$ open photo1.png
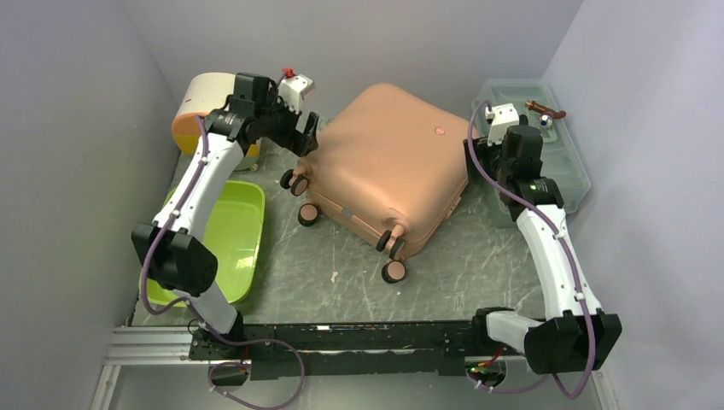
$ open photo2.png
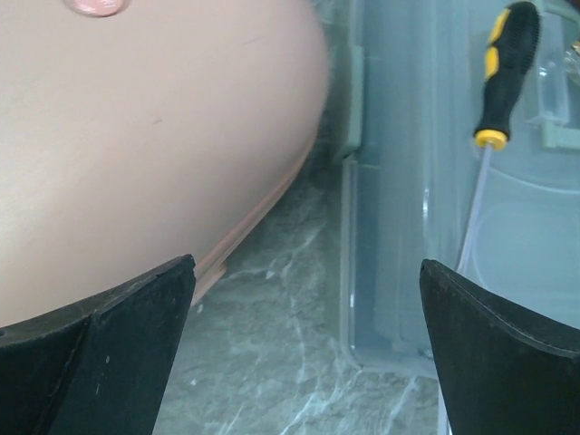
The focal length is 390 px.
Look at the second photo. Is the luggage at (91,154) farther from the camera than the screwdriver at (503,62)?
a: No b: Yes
a

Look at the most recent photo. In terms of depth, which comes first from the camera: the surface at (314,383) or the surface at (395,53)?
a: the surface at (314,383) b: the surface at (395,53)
b

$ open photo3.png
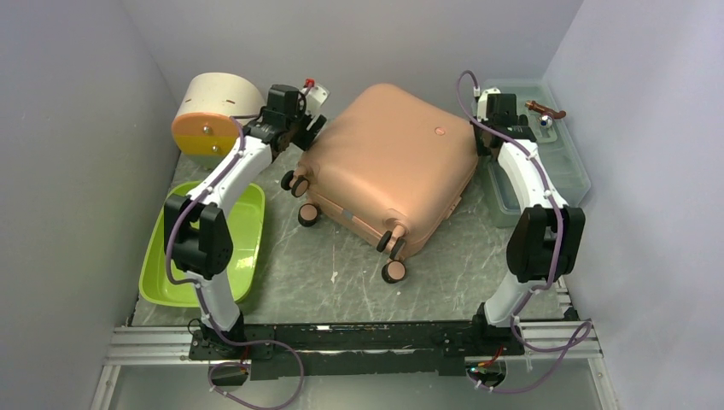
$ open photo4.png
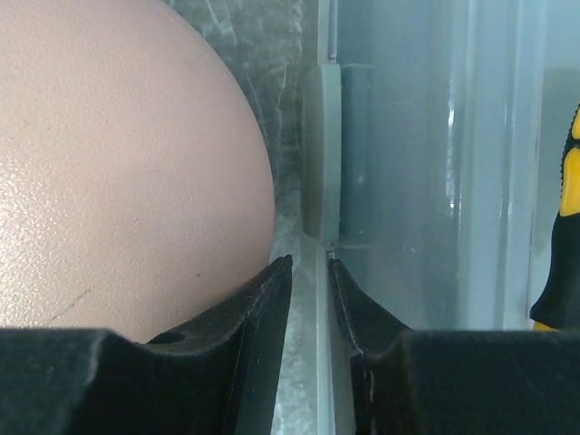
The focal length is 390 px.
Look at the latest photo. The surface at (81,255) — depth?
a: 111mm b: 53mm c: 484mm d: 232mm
a

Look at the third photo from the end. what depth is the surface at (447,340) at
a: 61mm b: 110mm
b

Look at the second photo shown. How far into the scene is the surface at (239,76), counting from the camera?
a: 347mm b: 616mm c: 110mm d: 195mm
d

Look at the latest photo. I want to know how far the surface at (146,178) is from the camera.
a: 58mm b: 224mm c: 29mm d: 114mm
d

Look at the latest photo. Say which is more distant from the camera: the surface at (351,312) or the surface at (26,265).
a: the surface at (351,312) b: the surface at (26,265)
b

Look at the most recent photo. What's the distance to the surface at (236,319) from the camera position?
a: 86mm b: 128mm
a

